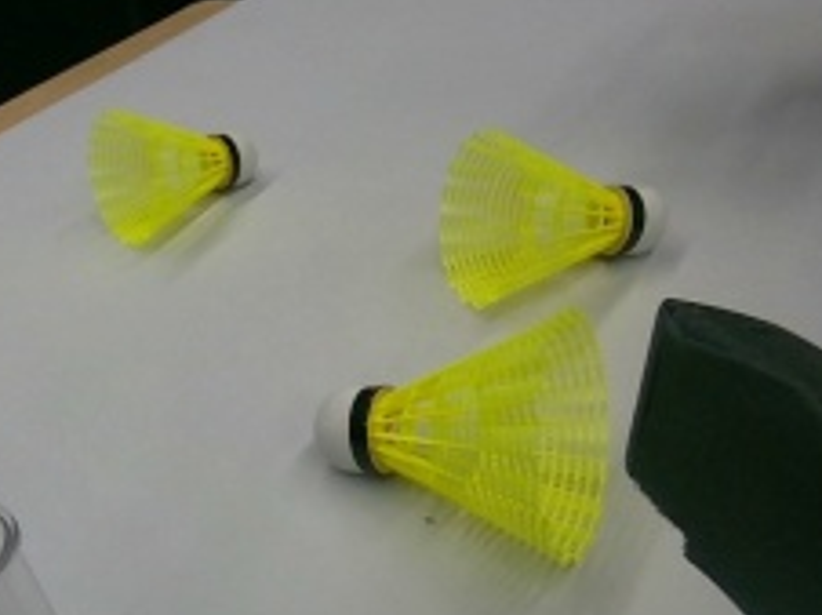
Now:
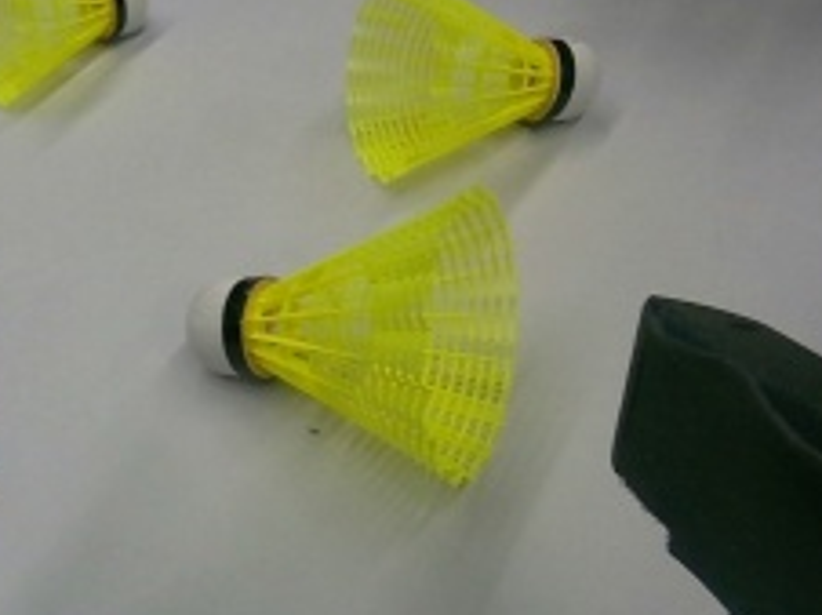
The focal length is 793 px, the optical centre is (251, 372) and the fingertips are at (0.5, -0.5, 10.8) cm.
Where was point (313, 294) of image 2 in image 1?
[430, 399]
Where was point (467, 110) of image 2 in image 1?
[549, 246]
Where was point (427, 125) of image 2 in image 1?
[513, 259]
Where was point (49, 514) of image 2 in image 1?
[196, 590]
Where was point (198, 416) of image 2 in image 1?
[324, 508]
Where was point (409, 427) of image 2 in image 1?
[523, 508]
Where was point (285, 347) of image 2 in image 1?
[405, 443]
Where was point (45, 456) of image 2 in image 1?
[189, 541]
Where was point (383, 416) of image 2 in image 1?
[499, 500]
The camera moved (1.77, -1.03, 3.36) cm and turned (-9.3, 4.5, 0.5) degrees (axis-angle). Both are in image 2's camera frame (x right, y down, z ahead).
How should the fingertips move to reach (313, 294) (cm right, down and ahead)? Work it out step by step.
In image 1: (430, 399)
Lens distortion: small
Corrected for the turn = (430, 399) rotated by (9.3, -4.5, -0.5) degrees = (366, 269)
Shift in x = 366 − 313 = 53 px
Pixels from centre = 366 − 251 = 115 px
Depth = (focal length × move right − pixels from centre × move ahead) ÷ shift = (793 × 1.77 − 115 × 3.36) ÷ 53 = (1403.61 − 386.4) ÷ 53 = 1017.21 ÷ 53 = 19.2 cm
Right of the camera = (x − centre x) × depth ÷ focal length = (313 − 251) × 19.2 ÷ 793 = 1.5 cm
Down from the camera = (y − centre y) × depth ÷ focal length = (294 − 372) × 19.2 ÷ 793 = -1.9 cm
From the fingertips = (right, down, depth) − fingertips = (1.5, -1.9, 19.2) − (0.5, -0.5, 10.8) = (1.0, -1.4, 8.4) cm
Between the fingers? no
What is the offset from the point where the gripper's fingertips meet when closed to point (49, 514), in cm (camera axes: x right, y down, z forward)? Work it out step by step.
In image 1: (196, 590)
Lens distortion: small
Corrected for the turn = (196, 590) rotated by (9.3, -4.5, -0.5) degrees = (137, 458)
Shift in x = 137 − 49 = 88 px
Pixels from centre = 137 − 251 = -114 px
Depth = (focal length × move right − pixels from centre × move ahead) ÷ shift = (793 × 1.77 − (-114) × 3.36) ÷ 88 = (1403.61 − (-383.04)) ÷ 88 = 1786.65 ÷ 88 = 20.3 cm
Right of the camera = (x − centre x) × depth ÷ focal length = (49 − 251) × 20.3 ÷ 793 = -5.2 cm
Down from the camera = (y − centre y) × depth ÷ focal length = (514 − 372) × 20.3 ÷ 793 = 3.6 cm
From the fingertips = (right, down, depth) − fingertips = (-5.2, 3.6, 20.3) − (0.5, -0.5, 10.8) = (-5.7, 4.1, 9.5) cm
Between the fingers? no
